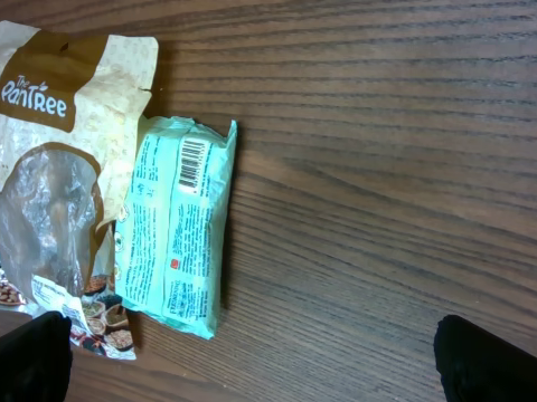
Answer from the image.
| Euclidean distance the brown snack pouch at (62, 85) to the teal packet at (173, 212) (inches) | 3.9 |
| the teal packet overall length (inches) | 4.8 |
